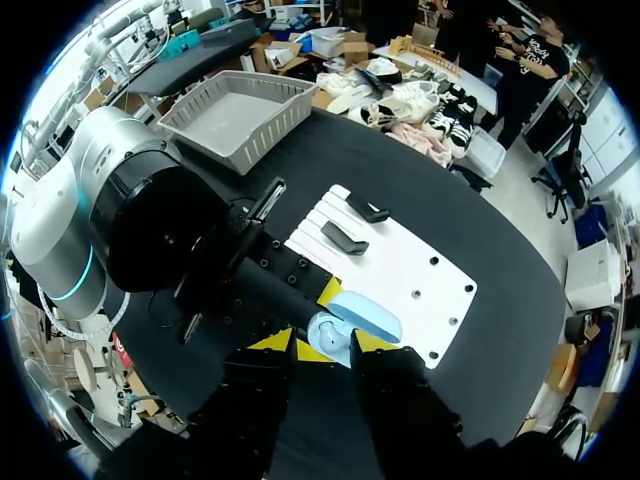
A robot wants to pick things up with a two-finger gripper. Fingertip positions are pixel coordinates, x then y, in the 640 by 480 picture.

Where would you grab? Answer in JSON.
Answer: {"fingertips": [[333, 255], [350, 232]]}

